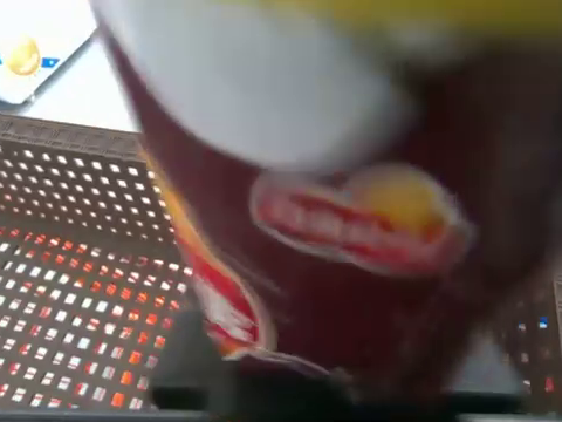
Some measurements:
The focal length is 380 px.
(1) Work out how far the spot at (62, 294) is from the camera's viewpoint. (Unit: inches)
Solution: It's roughly 9.2 in from the lens.
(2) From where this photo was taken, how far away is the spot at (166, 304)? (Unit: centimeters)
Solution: I'd estimate 22.8 cm.
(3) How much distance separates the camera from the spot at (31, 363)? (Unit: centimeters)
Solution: Approximately 21.5 cm.
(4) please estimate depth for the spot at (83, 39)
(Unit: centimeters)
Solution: It's 138.8 cm away.
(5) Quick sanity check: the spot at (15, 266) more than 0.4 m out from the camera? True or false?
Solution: False
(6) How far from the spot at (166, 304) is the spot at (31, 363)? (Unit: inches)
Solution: Approximately 3.3 in.
